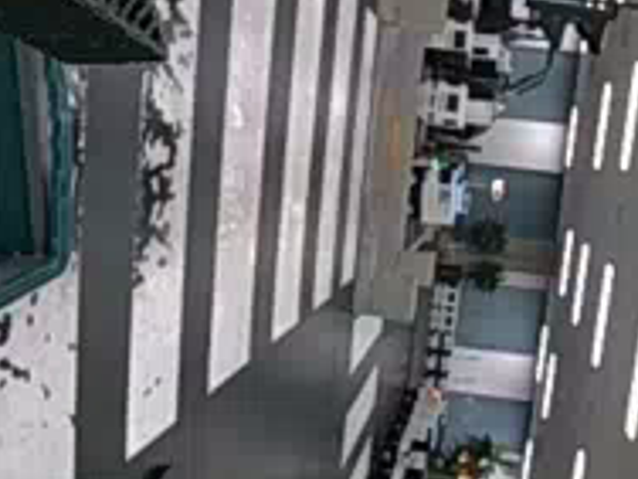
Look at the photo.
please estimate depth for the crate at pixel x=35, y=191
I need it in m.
0.46 meters
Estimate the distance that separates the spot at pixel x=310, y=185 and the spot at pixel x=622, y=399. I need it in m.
3.91 meters
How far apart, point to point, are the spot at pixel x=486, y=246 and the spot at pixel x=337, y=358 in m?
8.21 meters
